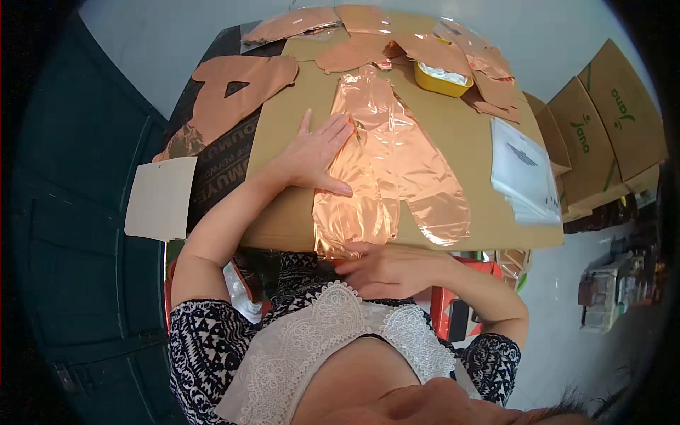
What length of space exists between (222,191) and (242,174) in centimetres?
5.5

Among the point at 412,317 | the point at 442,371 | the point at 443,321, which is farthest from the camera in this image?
the point at 443,321

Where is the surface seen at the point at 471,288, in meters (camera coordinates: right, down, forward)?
(0.184, 0.111, 0.260)

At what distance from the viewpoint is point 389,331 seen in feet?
0.775

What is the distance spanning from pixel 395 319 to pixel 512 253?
42.83 inches

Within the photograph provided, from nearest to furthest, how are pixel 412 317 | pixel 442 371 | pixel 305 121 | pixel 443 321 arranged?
pixel 442 371 < pixel 412 317 < pixel 305 121 < pixel 443 321

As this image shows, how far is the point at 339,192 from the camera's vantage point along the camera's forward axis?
0.358 metres

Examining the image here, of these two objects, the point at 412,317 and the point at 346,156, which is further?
the point at 346,156

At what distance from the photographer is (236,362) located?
15.7cm

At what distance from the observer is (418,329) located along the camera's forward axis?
249 mm

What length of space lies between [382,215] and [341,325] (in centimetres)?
19.0

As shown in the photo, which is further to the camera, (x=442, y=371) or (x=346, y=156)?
(x=346, y=156)

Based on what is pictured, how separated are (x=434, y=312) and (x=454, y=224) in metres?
0.476

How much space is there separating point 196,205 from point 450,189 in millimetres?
500

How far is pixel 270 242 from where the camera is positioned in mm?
356

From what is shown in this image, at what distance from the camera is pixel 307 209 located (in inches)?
14.11

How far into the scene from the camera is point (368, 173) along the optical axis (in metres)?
0.375

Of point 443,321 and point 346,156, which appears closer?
point 346,156

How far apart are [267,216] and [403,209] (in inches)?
9.26

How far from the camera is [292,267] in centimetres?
54.4

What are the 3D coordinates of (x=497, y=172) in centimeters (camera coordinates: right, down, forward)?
(32.5, -8.3, 37.1)

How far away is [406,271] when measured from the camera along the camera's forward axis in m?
0.264

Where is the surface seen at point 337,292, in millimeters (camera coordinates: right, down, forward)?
(-8, 106, 271)
